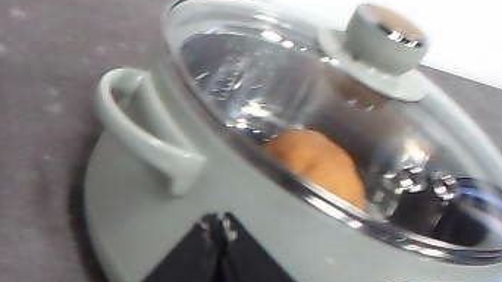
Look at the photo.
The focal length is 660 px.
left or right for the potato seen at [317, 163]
Right, that's it.
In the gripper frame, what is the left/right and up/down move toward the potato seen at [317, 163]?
It's 6 centimeters right and 10 centimeters down in the gripper's frame.
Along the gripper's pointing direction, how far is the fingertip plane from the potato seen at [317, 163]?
23 centimeters.
